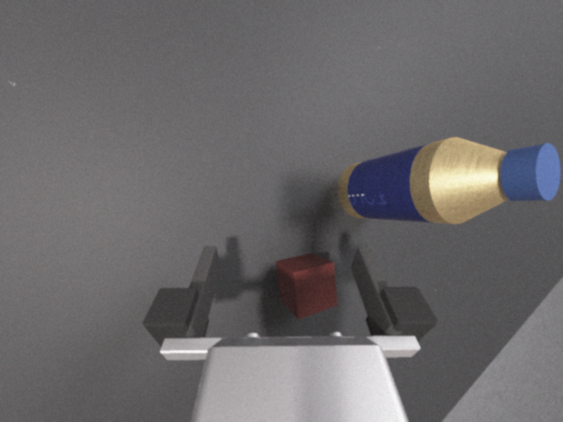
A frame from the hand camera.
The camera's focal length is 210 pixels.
Q1. Is the spot at (517, 66) further away from the camera than the block seen at (307, 284)?
A1. Yes.

Q2. How far back is the spot at (535, 32) relative to the bottle seen at (448, 181), as seen by the camera (cm)?
A2. Approximately 25.9 cm.

Q3. How far is the spot at (426, 72) from me, looking through this camera (cm)?
A3. The depth is 27.3 cm.

Q4. Of the two, the spot at (389, 132) and the spot at (230, 186), which is closest to the camera?
A4. That's the spot at (230, 186).

Q5. If I'm looking through this camera, how far away is the spot at (97, 409) (cm)?
A5. Close to 14.6 cm.

Q6. Could you estimate how far the spot at (457, 22) is from the camera (cm)?
A6. Roughly 29.7 cm.

